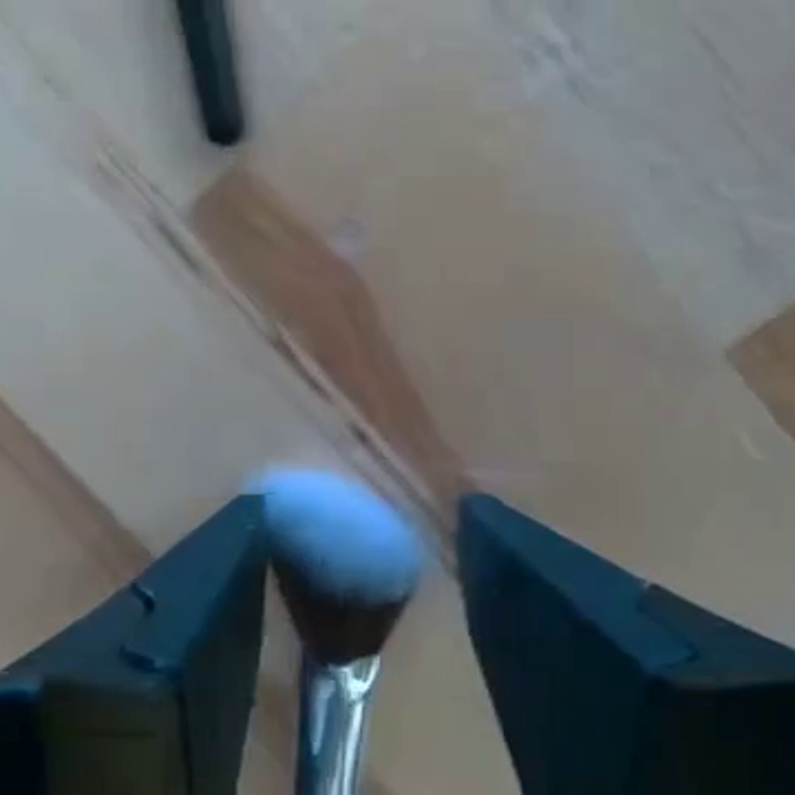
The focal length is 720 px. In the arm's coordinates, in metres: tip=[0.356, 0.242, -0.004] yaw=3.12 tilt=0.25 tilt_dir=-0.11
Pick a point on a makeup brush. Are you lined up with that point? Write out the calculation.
Makeup brush: at (343, 542)
Spot straight below the gripper: (375, 520)
Offset right in the image: about -0.004 m
Offset up in the image: about -0.002 m
Image right, in the arm's axes = (cos(yaw), sin(yaw)) = (cos(3.12), sin(3.12)) = (-1.000, 0.022)
Image up, in the arm's axes = (-sin(yaw), cos(yaw)) = (-0.022, -1.000)
Move = offset right * image right + offset up * image up = -0.004 * (-1.000, 0.022) + (-0.002) * (-0.022, -1.000) = (0.004, 0.002) m
Goal = tip + move = (0.356, 0.242) + (0.004, 0.002) = (0.360, 0.244) m
Length of the move = sqrt(0.004^2 + 0.002^2) = 0.004 m
Lined up (within 0.02 m)? 0.004 < 0.02, so yes
